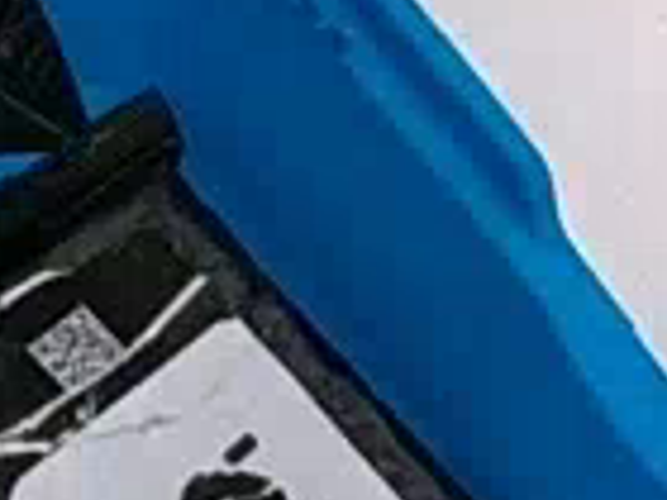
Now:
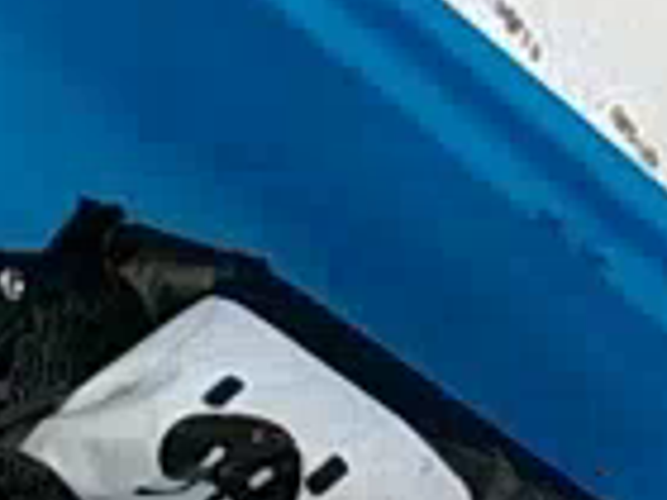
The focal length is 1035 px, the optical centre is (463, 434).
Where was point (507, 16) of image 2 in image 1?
out of view
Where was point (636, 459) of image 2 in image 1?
out of view
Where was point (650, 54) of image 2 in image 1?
out of view
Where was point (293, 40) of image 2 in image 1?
out of view
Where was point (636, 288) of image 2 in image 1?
out of view
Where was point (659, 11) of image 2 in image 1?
out of view
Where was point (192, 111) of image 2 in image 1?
out of view
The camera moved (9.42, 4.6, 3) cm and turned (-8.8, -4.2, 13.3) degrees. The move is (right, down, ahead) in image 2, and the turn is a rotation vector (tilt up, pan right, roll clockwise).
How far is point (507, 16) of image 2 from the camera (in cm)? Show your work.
In image 1: out of view, so can't triangulate
Estimated depth: about 23.7 cm
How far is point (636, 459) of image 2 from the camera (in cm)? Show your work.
In image 1: out of view, so can't triangulate
Estimated depth: about 20.2 cm
